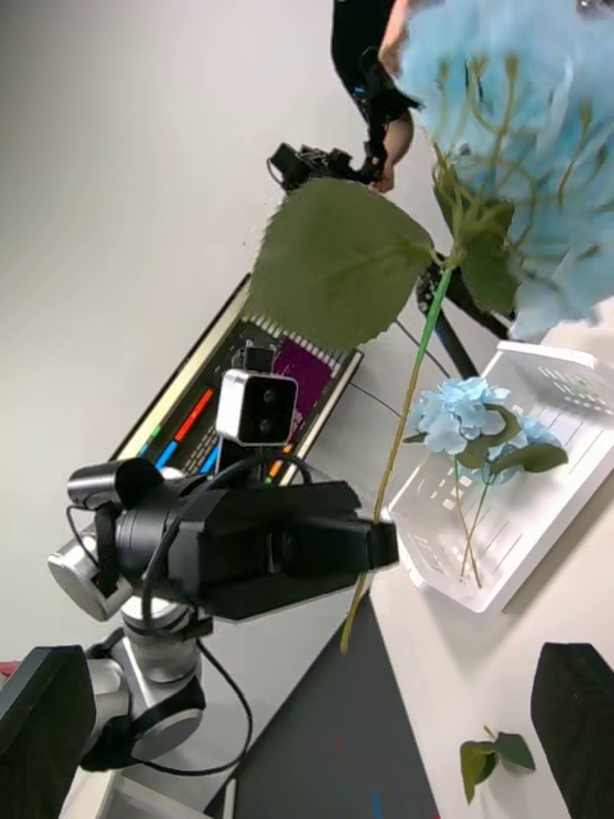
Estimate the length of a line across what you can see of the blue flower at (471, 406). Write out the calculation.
Physical size ≈ 13.5 cm
Endpoints: (424, 432), (503, 389)
Apparent size = √((503 - 424)² + (432 - 389)²) = 90 px
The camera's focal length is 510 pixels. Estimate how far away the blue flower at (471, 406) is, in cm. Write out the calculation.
Depth = focal length · physical size / apparent size = 510 · 13.5 / 90 = 76.5 cm
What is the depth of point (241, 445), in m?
0.31
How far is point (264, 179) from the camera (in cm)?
229.7
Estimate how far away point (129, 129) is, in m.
2.21
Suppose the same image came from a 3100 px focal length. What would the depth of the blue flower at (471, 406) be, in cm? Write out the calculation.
Depth = focal length · physical size / apparent size = 3100 · 13.5 / 90 = 465.0 cm
